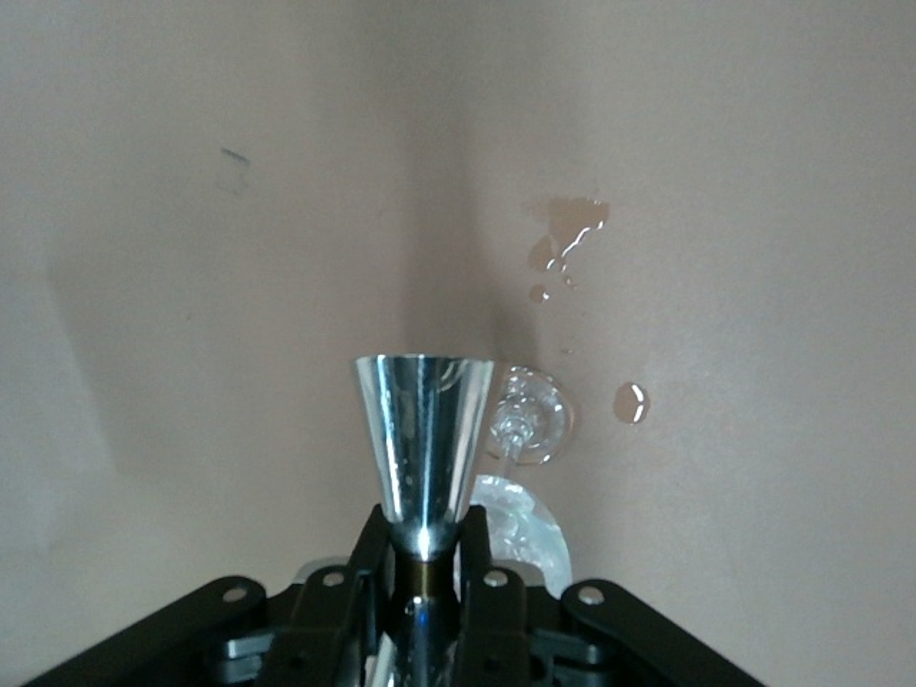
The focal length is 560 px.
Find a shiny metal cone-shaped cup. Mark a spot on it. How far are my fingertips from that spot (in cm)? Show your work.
Where the fingertips would meet: at (427, 559), depth ≈ 16.4 cm
Shiny metal cone-shaped cup: at (424, 401), depth ≈ 12.8 cm
Ahead = object depth − fingertip depth = 12.8 − 16.4 = -3.6 cm
Right of the fingertips ≈ 0.2 cm
Down from the fingertips ≈ -5.0 cm
Total distance = √(ahead² + right² + down²) = √((-3.6)² + 0.2² + (-5.0)²) = 6.2 cm
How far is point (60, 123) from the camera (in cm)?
35.1
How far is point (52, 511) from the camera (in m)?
0.48
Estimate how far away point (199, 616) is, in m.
0.10
